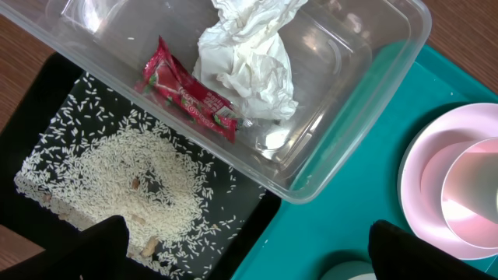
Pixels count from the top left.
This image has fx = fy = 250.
Input: How far ahead of your fingertips is the red sauce packet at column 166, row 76, counting only the way the gripper faces? A rough figure will do.
Output: 19 cm
Input: How far does the white napkin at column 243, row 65 sit from the gripper fingertips? A rough figure will do.
Output: 19 cm
Input: Quick one: lateral offset from the jaws to the red sauce packet? A rough figure will do.
Output: left 8 cm
